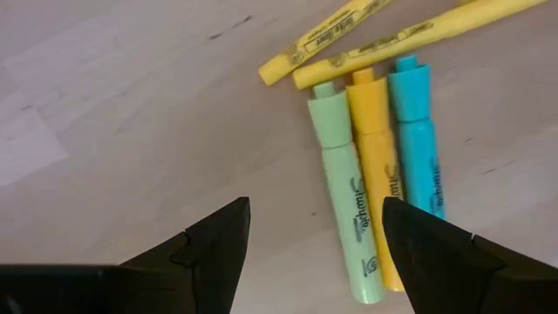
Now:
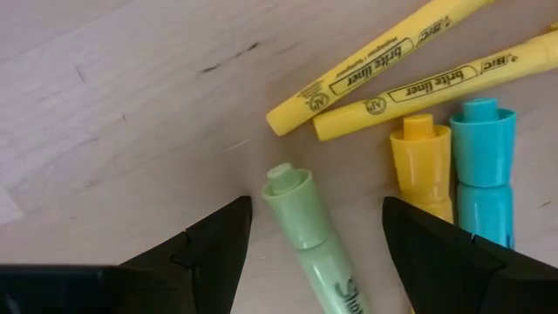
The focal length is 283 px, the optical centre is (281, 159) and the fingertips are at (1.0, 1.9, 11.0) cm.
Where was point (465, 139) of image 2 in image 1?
[397, 85]
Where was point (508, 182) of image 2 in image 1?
[429, 116]
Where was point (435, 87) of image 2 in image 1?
[378, 46]
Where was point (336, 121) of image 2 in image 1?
[310, 73]
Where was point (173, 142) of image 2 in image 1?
[188, 93]
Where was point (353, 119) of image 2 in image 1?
[321, 70]
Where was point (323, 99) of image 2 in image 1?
[299, 56]
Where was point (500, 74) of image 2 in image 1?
[423, 37]
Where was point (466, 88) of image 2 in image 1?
[399, 47]
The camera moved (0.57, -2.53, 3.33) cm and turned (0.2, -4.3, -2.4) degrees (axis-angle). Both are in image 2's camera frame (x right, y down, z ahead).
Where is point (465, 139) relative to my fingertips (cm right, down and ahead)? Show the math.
Same point in image 1: (397, 85)
Lens distortion: small
With the camera's turn undone = (397, 85) rotated by (-0.2, 4.3, 2.4) degrees = (426, 89)
Disparity in y = 89 - 139 = -50 px
Pixels from centre = 89 - 159 = -70 px
Depth = (focal length * move down - pixels from centre * move ahead) / disparity = (283 * (-2.53) - (-70) * 3.33) / (-50) = (-715.99 - (-233.1)) / (-50) = -482.89 / (-50) = 9.7 cm
Right of the camera = (x - centre x) * depth / focal length = (465 - 281) * 9.7 / 283 = 6.3 cm
Down from the camera = (y - centre y) * depth / focal length = (139 - 159) * 9.7 / 283 = -0.7 cm
Offset = (right, down, depth) - fingertips = (6.3, -0.7, 9.7) - (1.0, 1.9, 11.0) = (5.3, -2.6, -1.3) cm
Between the fingers? no
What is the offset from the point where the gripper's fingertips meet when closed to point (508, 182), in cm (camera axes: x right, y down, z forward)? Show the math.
Same point in image 1: (429, 116)
Lens distortion: small
With the camera's turn undone = (429, 116) rotated by (-0.2, 4.3, 2.4) degrees = (459, 122)
Disparity in y = 122 - 182 = -60 px
Pixels from centre = 122 - 159 = -37 px
Depth = (focal length * move down - pixels from centre * move ahead) / disparity = (283 * (-2.53) - (-37) * 3.33) / (-60) = (-715.99 - (-123.21)) / (-60) = -592.78 / (-60) = 9.9 cm
Right of the camera = (x - centre x) * depth / focal length = (508 - 281) * 9.9 / 283 = 7.9 cm
Down from the camera = (y - centre y) * depth / focal length = (182 - 159) * 9.9 / 283 = 0.8 cm
Offset = (right, down, depth) - fingertips = (7.9, 0.8, 9.9) - (1.0, 1.9, 11.0) = (6.9, -1.1, -1.1) cm
Between the fingers? no
